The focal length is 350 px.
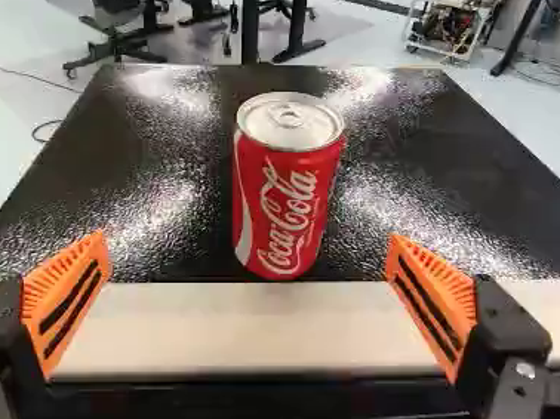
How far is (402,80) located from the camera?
0.460m

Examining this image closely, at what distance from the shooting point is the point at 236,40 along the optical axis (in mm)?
2678

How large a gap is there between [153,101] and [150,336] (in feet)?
0.879

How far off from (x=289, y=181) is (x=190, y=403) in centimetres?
12.2

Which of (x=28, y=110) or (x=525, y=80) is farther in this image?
(x=525, y=80)

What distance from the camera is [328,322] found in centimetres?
21.4

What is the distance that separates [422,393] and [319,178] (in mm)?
123

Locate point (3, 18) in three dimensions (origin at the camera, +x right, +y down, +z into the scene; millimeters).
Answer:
(-2346, -1615, 2606)

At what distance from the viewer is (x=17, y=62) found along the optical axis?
2.061m

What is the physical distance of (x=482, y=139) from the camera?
370mm

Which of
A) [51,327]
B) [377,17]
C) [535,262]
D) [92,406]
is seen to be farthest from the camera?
[377,17]

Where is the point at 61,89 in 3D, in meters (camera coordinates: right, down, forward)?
(-1.269, -0.693, 1.874)

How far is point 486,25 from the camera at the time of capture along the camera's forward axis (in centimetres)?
270.6

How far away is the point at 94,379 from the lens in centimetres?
18.1

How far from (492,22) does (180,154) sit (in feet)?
11.048

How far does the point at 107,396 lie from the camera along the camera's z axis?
7.08 inches

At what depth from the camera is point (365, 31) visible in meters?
3.080

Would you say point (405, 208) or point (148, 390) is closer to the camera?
point (148, 390)

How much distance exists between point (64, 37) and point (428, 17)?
278.8 cm

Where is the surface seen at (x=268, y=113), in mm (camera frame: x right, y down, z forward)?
(-6, -50, 180)

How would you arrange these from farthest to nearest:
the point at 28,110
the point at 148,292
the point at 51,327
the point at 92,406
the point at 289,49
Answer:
1. the point at 289,49
2. the point at 28,110
3. the point at 148,292
4. the point at 92,406
5. the point at 51,327

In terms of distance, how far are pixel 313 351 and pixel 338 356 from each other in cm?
1.3

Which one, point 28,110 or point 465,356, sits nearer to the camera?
point 465,356
